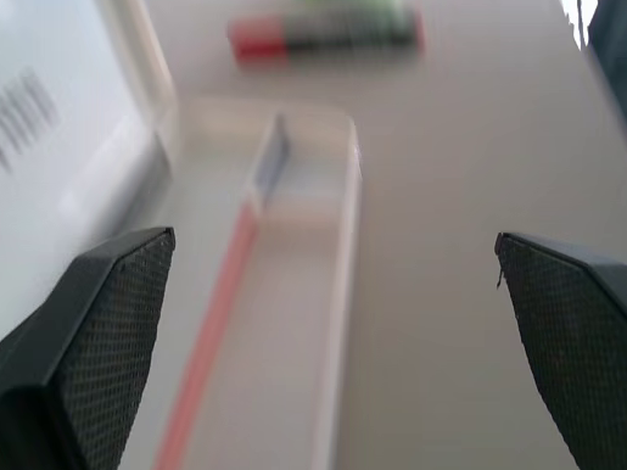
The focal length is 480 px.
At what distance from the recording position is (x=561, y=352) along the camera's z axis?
0.08m

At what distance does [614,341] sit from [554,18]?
50.4cm

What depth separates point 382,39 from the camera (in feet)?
1.23

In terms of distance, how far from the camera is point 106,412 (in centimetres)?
6.8

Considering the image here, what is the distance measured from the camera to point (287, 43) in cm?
36.4

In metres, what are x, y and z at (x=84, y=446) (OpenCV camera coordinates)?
(-0.030, 0.028, 0.063)

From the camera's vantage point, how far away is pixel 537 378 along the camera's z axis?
8.6 cm

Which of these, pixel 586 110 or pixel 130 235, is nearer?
pixel 130 235

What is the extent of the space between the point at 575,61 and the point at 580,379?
15.74 inches

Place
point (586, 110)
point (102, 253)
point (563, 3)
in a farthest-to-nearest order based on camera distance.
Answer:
point (563, 3), point (586, 110), point (102, 253)

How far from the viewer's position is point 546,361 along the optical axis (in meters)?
0.08

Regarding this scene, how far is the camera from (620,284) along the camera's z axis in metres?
0.07

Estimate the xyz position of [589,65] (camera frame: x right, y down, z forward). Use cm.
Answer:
(22.8, -14.0, 38.8)

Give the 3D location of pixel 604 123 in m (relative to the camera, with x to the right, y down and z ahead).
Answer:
(0.197, -0.076, 0.321)

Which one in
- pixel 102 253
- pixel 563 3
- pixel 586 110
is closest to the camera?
pixel 102 253

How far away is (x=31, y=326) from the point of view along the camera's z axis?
6.3cm

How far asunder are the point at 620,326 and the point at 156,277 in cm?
7.7

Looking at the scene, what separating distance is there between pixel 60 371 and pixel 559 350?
0.07 m

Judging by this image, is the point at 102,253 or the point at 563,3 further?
the point at 563,3

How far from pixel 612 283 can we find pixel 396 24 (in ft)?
1.20

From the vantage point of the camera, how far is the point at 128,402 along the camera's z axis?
7.6cm
